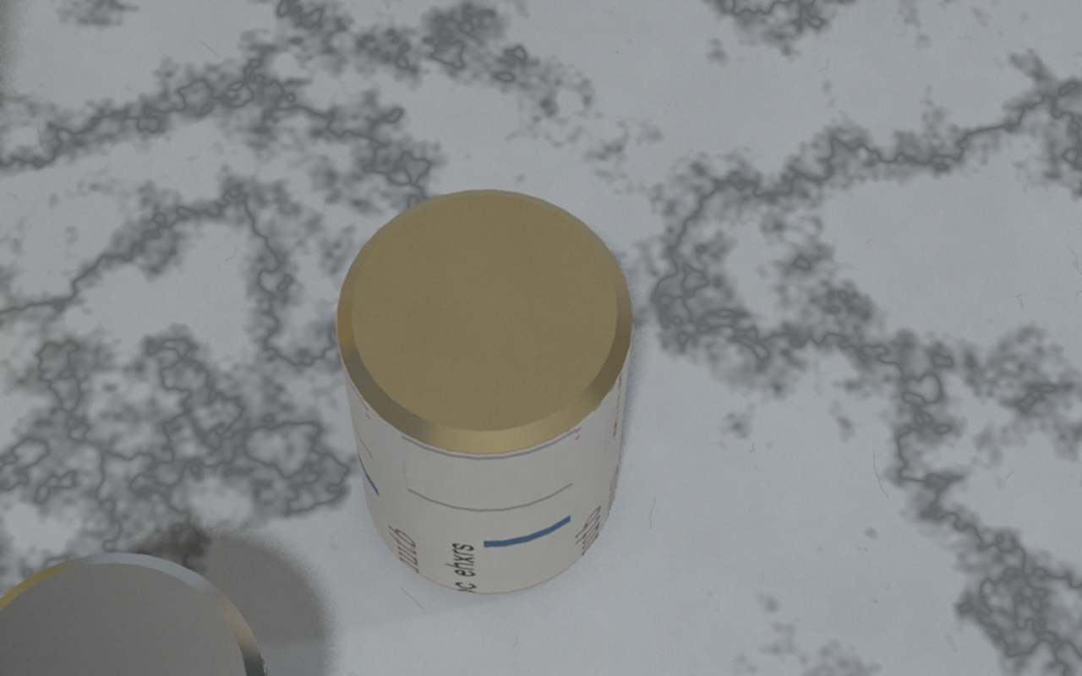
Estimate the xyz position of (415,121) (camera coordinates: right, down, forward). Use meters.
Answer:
(-0.040, -0.070, 0.667)

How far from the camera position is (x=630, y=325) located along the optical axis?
51.5cm

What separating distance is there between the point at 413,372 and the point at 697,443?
139 millimetres

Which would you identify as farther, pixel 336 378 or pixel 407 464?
pixel 336 378

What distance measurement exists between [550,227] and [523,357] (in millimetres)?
37

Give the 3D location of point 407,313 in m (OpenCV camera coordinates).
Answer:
(-0.033, -0.006, 0.512)

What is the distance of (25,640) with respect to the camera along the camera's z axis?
474mm

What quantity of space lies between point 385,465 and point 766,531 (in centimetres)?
13.0

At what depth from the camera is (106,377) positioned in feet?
2.051

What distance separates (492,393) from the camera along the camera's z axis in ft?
1.649

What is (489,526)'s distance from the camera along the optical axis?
0.544 meters

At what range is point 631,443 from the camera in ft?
2.025

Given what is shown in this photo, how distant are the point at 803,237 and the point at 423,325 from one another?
0.180 metres

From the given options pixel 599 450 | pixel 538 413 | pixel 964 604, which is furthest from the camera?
pixel 964 604

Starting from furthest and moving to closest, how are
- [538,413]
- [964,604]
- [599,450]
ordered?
[964,604], [599,450], [538,413]

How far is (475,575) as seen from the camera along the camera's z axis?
577mm

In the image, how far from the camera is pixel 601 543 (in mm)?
603

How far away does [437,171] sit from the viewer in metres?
0.658

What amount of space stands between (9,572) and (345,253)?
0.460 ft

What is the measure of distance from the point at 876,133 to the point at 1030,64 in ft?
0.194

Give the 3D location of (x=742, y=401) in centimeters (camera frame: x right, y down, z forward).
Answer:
(6.1, 1.9, 62.3)

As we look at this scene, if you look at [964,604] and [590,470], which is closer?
[590,470]
